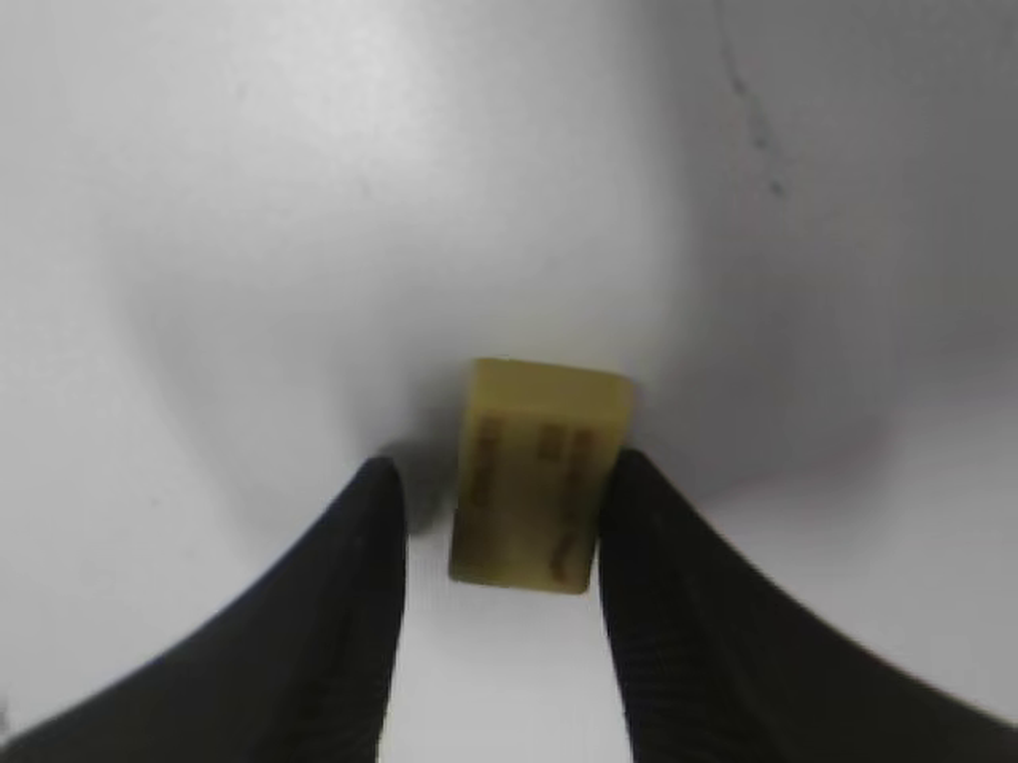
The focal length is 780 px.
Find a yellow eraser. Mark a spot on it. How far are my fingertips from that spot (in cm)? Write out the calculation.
Where the fingertips would meet: at (504, 516), depth ≈ 12.1 cm
Yellow eraser: at (541, 461), depth ≈ 10.2 cm
Forward = object depth - fingertip depth = 10.2 - 12.1 = -1.9 cm
Right of the fingertips ≈ 0.5 cm
Down from the fingertips ≈ -1.1 cm
Straight-line distance = √(forward² + right² + down²) = √((-1.9)² + 0.5² + (-1.1)²) = 2.3 cm
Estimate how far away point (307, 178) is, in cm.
9.5
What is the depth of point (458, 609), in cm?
13.0
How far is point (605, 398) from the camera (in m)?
0.104
